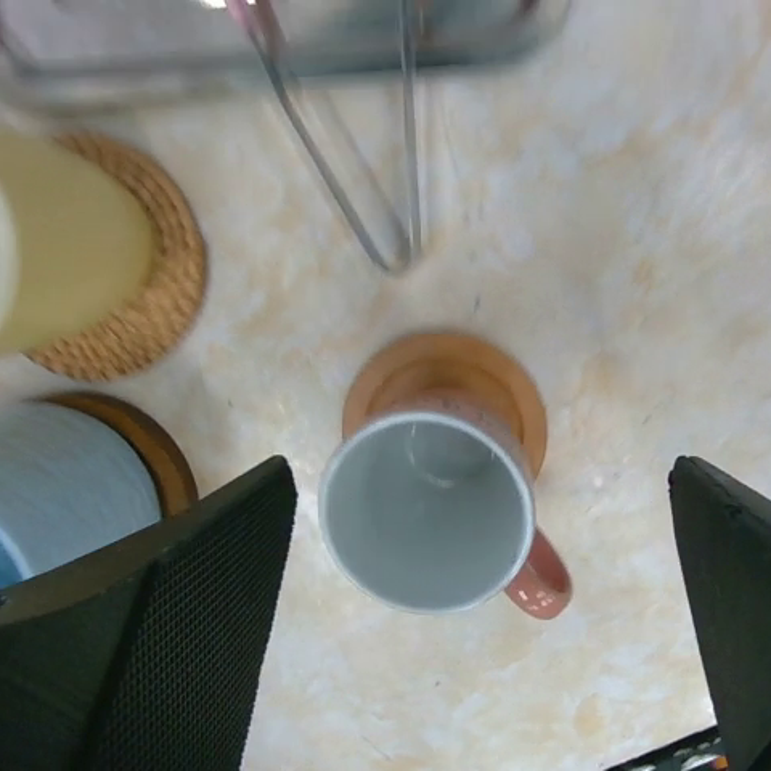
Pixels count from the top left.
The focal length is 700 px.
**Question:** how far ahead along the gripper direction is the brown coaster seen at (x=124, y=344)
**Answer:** 13.2 cm

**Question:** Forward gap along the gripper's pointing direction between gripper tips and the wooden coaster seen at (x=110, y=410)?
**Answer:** 11.1 cm

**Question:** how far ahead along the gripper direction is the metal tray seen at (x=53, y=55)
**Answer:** 21.2 cm

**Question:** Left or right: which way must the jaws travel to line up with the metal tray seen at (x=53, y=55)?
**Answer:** left

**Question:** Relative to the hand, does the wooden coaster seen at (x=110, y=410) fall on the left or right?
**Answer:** left

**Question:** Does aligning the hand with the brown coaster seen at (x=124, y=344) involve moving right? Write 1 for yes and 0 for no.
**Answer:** 0

